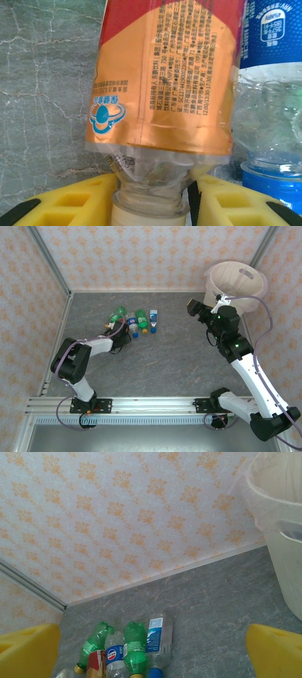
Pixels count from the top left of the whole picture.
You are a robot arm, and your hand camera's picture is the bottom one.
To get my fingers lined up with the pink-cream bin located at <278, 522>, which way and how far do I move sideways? 14.9 centimeters to the right.
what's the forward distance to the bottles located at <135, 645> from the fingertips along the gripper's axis 25.9 centimeters.
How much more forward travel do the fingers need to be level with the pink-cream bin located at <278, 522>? 14.8 centimeters.
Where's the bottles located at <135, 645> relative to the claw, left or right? Left.
